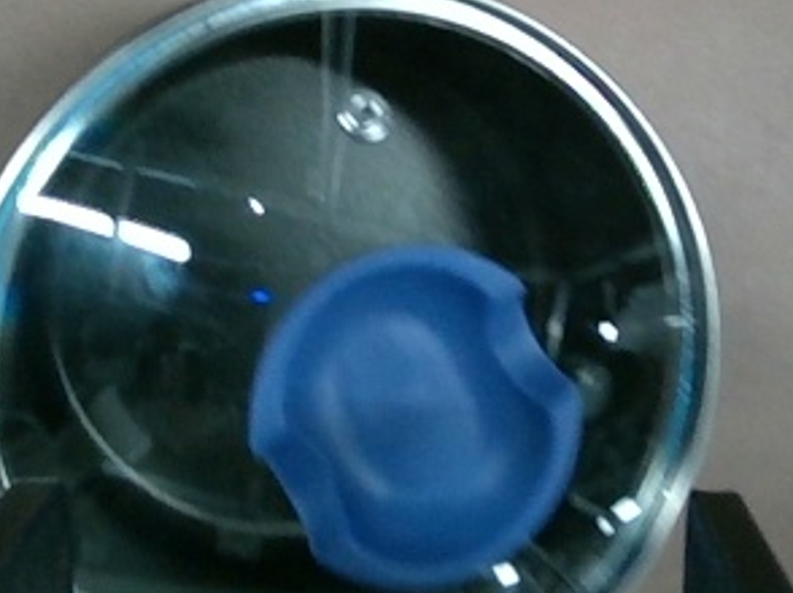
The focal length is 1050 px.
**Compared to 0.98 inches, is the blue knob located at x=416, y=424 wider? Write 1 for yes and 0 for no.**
1

